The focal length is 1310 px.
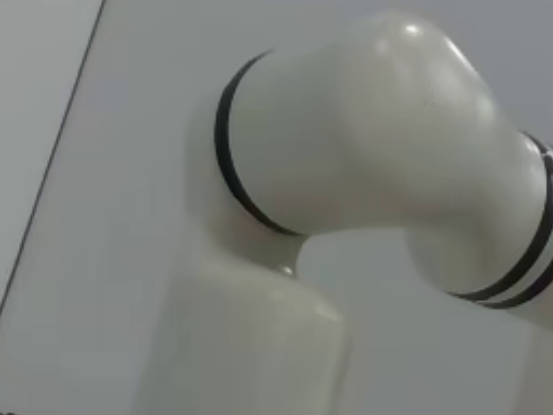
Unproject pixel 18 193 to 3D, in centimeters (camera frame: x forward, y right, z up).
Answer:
(99.2, -19.4, 1.0)

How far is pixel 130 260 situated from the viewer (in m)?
1.007

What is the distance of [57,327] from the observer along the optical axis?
3.283 ft

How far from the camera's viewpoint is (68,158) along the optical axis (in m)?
1.030

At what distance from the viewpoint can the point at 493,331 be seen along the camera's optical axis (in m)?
0.975

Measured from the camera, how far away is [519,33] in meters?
1.019

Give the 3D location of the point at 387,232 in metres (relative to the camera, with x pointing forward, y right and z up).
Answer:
(0.993, 0.084, -0.019)

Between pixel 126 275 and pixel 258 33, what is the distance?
0.214m

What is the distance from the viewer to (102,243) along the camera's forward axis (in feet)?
3.321

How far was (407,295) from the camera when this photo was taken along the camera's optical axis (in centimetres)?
98.4

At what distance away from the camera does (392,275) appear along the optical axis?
0.988m

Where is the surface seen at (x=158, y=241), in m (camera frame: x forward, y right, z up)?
(1.009, -0.090, -0.026)

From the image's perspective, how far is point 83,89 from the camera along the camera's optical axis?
1041 mm
